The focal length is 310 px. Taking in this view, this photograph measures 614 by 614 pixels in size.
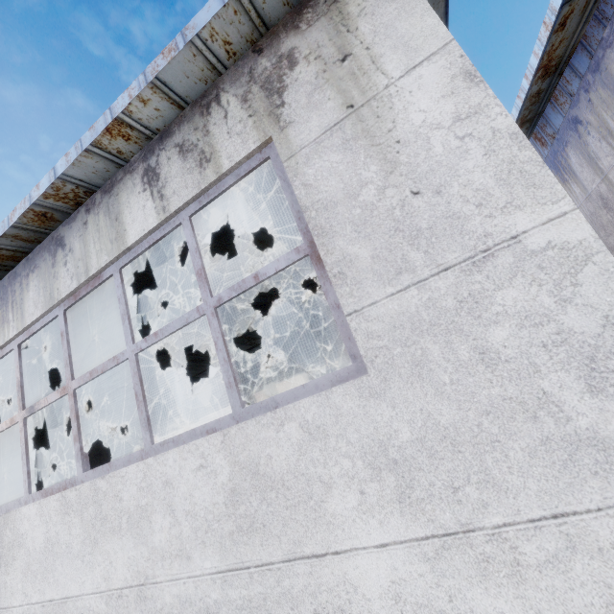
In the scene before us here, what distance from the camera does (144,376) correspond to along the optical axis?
3.10m

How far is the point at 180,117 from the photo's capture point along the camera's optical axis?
10.3 feet

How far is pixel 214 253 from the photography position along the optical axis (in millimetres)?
6277

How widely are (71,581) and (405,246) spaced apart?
14.4 feet

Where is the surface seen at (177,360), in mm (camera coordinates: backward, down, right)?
(-14516, 2518, -6146)

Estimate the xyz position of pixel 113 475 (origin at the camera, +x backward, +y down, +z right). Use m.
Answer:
(-2.94, 1.61, -1.85)

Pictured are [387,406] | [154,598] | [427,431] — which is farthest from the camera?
[154,598]

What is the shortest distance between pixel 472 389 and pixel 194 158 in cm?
306

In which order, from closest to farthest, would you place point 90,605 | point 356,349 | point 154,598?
point 356,349 < point 154,598 < point 90,605

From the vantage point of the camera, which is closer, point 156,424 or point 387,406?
point 387,406

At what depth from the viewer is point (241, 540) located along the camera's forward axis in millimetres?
2260

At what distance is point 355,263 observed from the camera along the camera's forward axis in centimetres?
213

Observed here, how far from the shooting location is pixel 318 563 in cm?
200

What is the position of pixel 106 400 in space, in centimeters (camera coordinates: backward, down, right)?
(-1502, 458, -978)

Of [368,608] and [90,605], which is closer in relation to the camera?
[368,608]

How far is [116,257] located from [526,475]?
394 cm

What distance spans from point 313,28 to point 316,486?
3551 mm

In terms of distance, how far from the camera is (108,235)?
3445 mm

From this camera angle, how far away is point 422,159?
6.62 feet

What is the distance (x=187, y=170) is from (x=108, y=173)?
1204mm

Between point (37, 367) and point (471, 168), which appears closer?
point (471, 168)

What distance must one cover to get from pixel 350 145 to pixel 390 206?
60 centimetres

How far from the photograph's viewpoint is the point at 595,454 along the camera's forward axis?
1.48m
